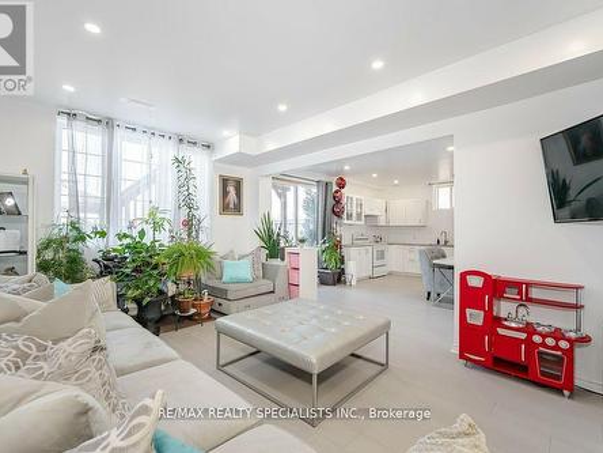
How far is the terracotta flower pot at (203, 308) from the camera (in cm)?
381.2
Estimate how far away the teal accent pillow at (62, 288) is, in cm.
215.0
